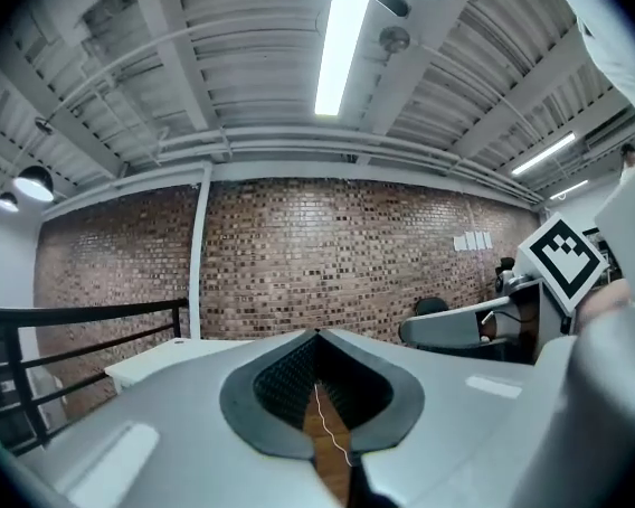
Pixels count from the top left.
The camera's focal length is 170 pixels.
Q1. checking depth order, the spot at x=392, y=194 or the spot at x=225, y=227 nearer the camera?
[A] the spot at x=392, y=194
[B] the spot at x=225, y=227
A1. [B] the spot at x=225, y=227

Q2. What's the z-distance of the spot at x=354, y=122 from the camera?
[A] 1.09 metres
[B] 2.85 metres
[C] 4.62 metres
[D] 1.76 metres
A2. [D] 1.76 metres

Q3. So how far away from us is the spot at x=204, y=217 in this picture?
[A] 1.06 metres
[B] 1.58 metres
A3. [B] 1.58 metres

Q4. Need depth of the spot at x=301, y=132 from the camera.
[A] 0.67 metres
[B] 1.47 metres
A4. [B] 1.47 metres

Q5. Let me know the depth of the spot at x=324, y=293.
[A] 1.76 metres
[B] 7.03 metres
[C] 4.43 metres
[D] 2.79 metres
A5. [A] 1.76 metres

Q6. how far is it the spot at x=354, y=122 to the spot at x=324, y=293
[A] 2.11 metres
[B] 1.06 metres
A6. [A] 2.11 metres

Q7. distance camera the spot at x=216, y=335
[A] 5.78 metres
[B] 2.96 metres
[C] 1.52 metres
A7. [C] 1.52 metres

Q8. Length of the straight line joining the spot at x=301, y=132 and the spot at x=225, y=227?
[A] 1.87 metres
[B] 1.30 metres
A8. [B] 1.30 metres

